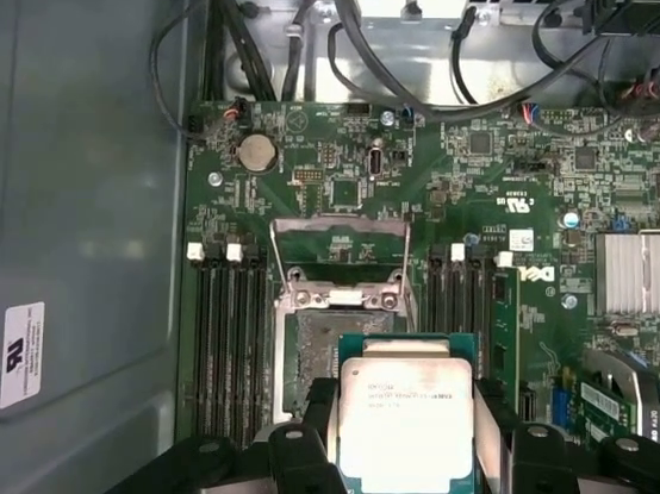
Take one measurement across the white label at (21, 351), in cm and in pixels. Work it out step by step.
Physical size ~ 3.0 cm
Opposite edges: (19, 401), (24, 305)
Size in the image = sqrt((24 - 19)**2 + (401 - 305)**2) = 96 px
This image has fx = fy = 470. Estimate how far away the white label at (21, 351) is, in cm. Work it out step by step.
Depth = focal length * physical size / size in the image = 470 * 3.0 / 96 = 14.7 cm
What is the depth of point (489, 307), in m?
0.250
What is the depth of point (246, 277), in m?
0.253
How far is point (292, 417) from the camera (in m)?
0.249
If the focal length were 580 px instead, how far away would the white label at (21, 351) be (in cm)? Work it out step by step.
Depth = focal length * physical size / size in the image = 580 * 3.0 / 96 = 18.1 cm
